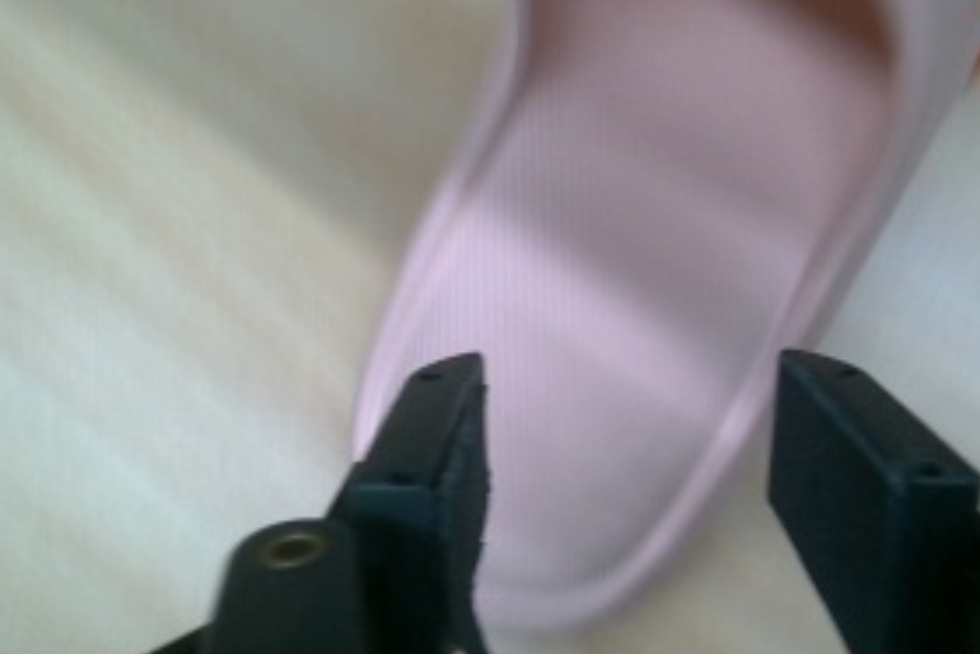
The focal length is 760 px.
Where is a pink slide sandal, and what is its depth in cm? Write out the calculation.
Location: (726, 85)
Endpoints: (465, 150), (829, 313)
Size in pixels = √((829 - 465)² + (313 - 150)²) = 399 px
True size ≈ 10.4 cm
Distance = focal length × true size / size in pixels = 760 × 10.4 / 399 = 19.8 cm
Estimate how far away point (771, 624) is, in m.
0.18
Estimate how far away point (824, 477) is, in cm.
8.7
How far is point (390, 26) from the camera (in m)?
0.21
